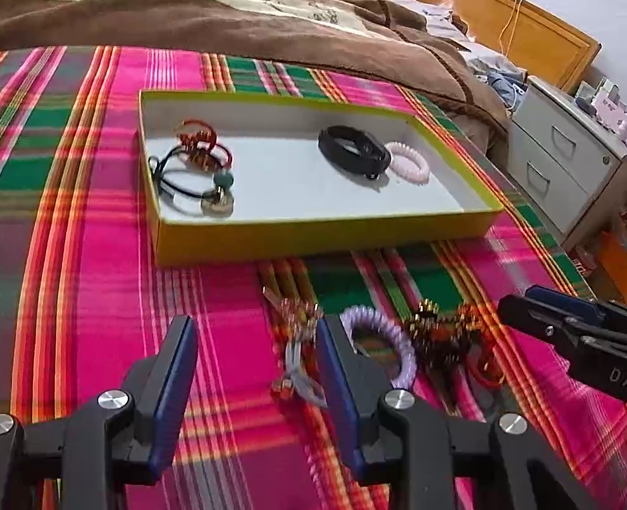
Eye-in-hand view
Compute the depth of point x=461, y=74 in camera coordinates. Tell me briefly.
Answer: It's 103.0 centimetres away.
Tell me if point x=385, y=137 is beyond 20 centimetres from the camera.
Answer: yes
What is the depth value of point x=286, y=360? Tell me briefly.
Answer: It's roughly 18.7 centimetres from the lens.
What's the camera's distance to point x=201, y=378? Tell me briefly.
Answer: Close to 16.5 centimetres.
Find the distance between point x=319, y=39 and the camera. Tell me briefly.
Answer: The depth is 81.3 centimetres.
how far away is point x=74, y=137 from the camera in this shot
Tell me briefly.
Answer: Maybe 24.1 centimetres.
